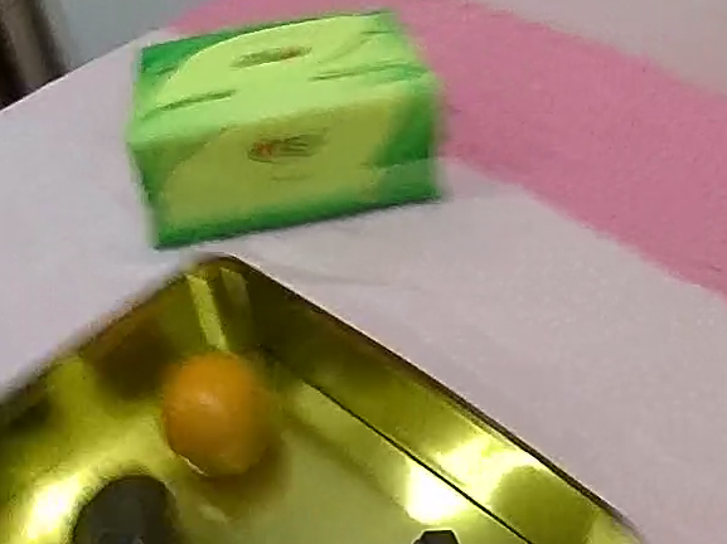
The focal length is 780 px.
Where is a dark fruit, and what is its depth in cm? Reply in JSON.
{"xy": [135, 510], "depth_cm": 22.6}
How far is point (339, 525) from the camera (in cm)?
24.2
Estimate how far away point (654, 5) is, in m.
0.367
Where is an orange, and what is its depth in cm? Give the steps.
Pixel: (216, 411)
Edges: (198, 353), (241, 482)
Apparent size = sqrt((241 - 198)**2 + (482 - 353)**2) = 136 px
Actual size ~ 4.5 cm
Distance = focal length * actual size / apparent size = 780 * 4.5 / 136 = 25.8 cm
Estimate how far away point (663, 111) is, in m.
0.363
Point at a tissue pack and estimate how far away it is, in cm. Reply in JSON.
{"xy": [286, 140], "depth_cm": 31.4}
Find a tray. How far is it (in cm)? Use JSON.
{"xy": [507, 467], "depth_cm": 20.6}
